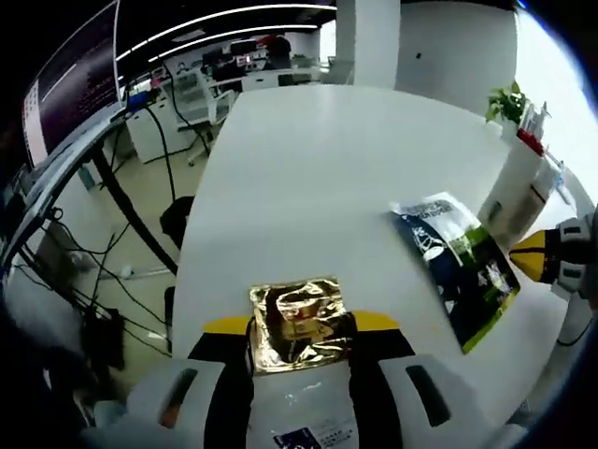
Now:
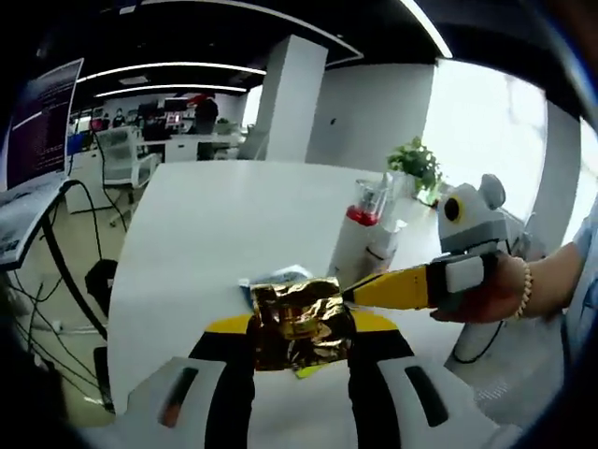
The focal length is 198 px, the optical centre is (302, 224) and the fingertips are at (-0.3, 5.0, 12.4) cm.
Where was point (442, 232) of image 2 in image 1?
out of view
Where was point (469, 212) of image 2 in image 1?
out of view
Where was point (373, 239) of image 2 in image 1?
[537, 176]
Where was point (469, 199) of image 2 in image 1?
out of view
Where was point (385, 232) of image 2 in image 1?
[550, 169]
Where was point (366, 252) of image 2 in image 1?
[530, 189]
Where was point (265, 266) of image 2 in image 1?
[396, 194]
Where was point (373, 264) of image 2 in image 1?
[534, 206]
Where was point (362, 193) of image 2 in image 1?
[530, 114]
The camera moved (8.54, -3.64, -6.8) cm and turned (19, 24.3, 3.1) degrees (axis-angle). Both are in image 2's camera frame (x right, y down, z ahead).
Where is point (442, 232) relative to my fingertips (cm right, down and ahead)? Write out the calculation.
Match in image 1: out of view, so can't triangulate
Depth by eye ≈ 17.3 cm
Right of the camera ≈ 14.9 cm
Down from the camera ≈ 0.8 cm
Offset = (right, down, depth) - fingertips = (14.9, 0.8, 17.3) - (-0.3, 5.0, 12.4) = (15.2, -4.2, 4.9) cm
Between the fingers? no
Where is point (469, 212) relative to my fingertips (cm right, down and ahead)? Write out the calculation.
Match in image 1: out of view, so can't triangulate
Depth by eye ≈ 13.5 cm
Right of the camera ≈ 15.5 cm
Down from the camera ≈ -1.1 cm
Offset = (right, down, depth) - fingertips = (15.5, -1.1, 13.5) - (-0.3, 5.0, 12.4) = (15.8, -6.1, 1.1) cm
Between the fingers? no
